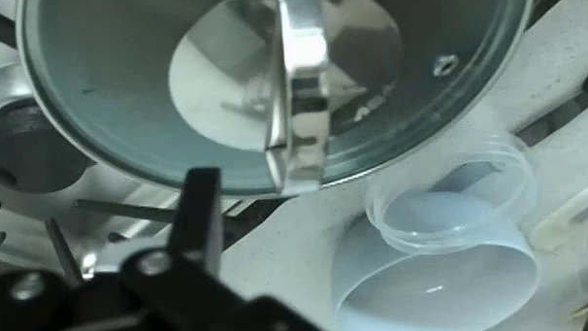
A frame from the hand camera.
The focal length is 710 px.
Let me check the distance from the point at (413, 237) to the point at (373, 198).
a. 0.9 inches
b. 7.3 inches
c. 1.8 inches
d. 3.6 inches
c. 1.8 inches
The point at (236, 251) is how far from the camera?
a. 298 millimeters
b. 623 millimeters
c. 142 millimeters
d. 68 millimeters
b. 623 millimeters
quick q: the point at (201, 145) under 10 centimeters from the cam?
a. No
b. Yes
a. No
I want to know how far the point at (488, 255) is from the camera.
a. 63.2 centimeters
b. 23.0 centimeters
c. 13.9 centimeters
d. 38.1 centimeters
a. 63.2 centimeters
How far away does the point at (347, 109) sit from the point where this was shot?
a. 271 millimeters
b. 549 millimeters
a. 271 millimeters
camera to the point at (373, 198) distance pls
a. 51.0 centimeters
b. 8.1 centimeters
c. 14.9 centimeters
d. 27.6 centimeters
a. 51.0 centimeters
